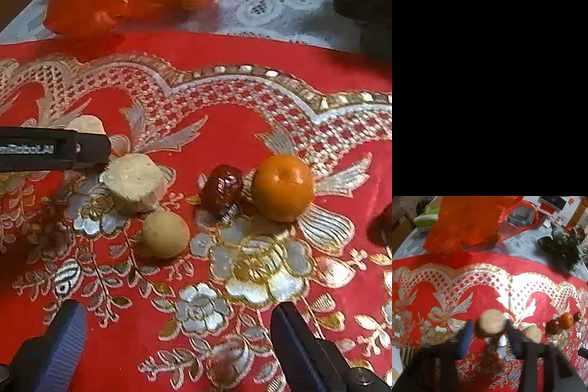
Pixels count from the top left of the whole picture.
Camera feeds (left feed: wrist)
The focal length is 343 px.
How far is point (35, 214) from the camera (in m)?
0.231
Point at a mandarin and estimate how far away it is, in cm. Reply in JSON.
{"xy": [282, 187], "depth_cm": 15.5}
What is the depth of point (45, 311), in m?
0.194
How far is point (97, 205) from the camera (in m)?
0.216
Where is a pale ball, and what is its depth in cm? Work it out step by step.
Position in the image: (164, 233)
Edge pixels: (141, 229), (188, 242)
Span in the image = sqrt((188 - 141)^2 + (242 - 229)^2) = 49 px
Real span: about 2.5 cm
Depth = focal length * real span / span in the image = 343 * 2.5 / 49 = 17.5 cm
